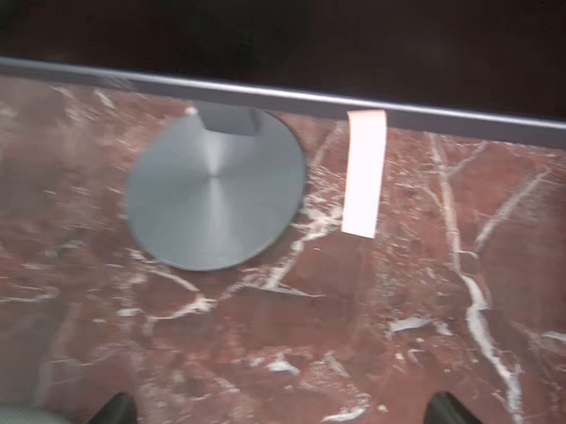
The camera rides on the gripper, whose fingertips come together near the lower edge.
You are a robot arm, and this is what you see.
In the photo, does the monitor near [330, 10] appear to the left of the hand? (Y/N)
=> N
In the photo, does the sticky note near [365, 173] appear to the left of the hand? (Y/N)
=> N
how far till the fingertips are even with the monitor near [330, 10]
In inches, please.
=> 4.0 inches
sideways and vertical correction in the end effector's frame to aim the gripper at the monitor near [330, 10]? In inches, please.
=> 0.8 inches right, 3.6 inches up
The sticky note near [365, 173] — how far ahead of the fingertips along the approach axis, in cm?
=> 12.7 centimetres
